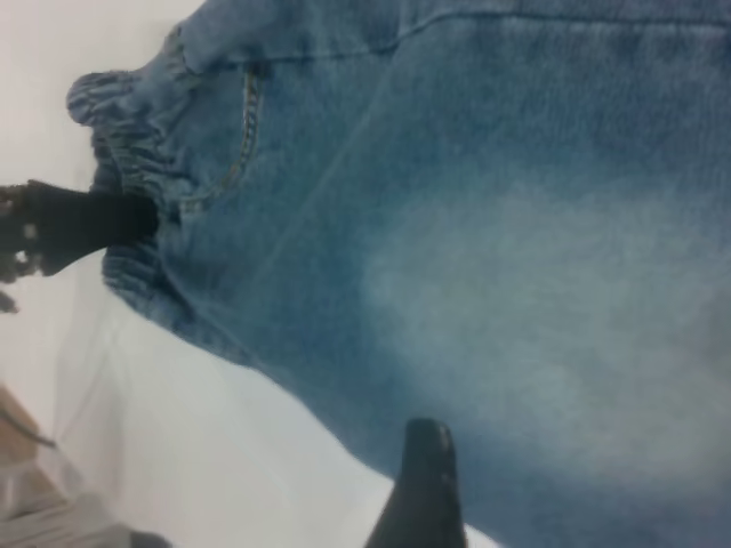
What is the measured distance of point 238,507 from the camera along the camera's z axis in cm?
43.4

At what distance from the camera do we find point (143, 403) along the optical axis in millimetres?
502

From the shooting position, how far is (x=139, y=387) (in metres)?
0.504

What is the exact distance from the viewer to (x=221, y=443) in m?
0.439

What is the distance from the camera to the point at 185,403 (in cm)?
46.4

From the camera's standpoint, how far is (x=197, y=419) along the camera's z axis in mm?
457

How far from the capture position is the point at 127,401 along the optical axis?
0.518 metres
